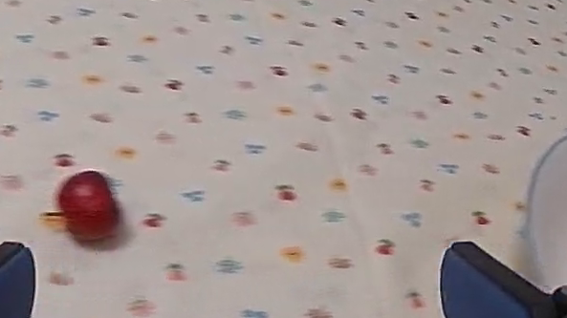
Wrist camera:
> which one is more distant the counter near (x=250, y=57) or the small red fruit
The counter.
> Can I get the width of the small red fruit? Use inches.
0.8 inches.
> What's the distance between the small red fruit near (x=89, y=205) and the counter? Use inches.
5.8 inches.
